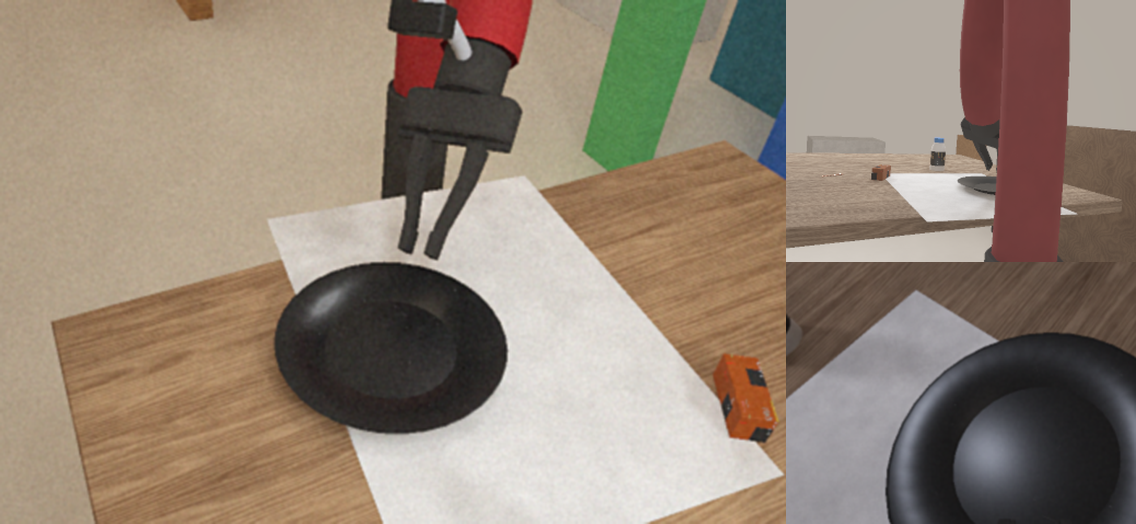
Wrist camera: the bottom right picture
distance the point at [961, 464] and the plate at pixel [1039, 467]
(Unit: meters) 0.055 m
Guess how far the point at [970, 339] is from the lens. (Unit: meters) 0.331 m
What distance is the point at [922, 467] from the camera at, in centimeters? 26.6 cm
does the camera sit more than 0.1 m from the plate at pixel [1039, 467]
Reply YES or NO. YES
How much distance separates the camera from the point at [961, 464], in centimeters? 26.4 cm
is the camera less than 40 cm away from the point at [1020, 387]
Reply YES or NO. YES
